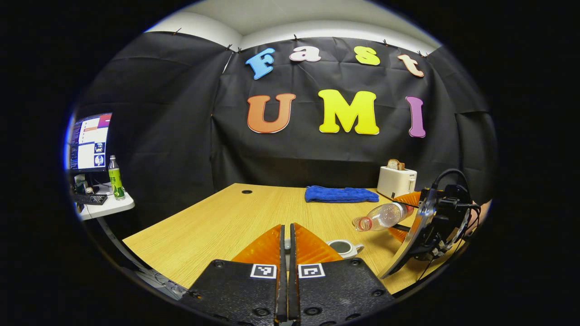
1. Please report the distance between the lens and the blue cloth at (340, 194).
61.5 cm
2. Compared to the white teapot at (344, 247), how much farther from the lens is the wooden table at (217, 222)?
15.7 cm
3. depth check: the white toaster at (397, 181) vs the point at (364, 103), which is farther
the point at (364, 103)
4. Need depth of the point at (305, 98) from the camera.
79.2 cm
